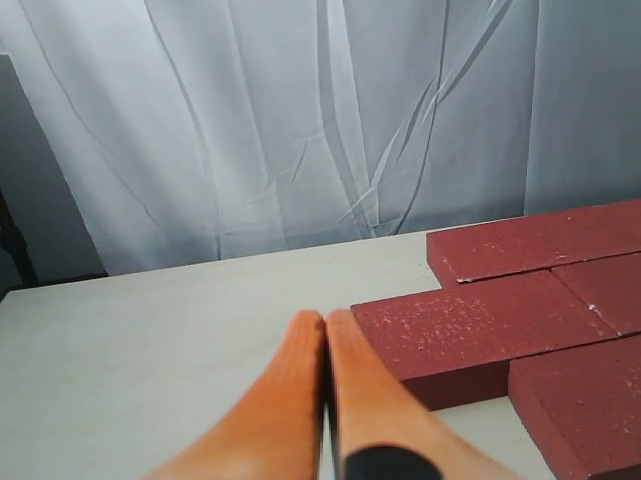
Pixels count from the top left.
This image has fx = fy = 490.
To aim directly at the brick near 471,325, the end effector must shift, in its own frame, down.
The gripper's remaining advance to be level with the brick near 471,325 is 33.9 centimeters.
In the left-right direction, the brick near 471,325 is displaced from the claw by 15.6 centimeters to the right.
